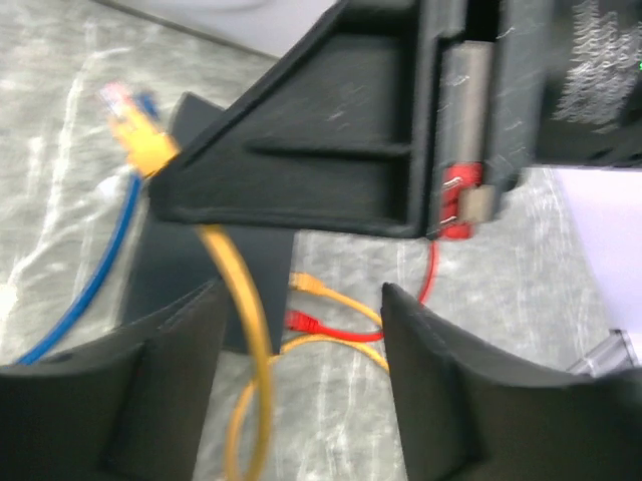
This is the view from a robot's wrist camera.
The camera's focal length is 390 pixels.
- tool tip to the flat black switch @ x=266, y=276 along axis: 6.8 centimeters.
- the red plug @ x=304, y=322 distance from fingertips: 13.7 centimeters.
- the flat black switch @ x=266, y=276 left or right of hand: Left.
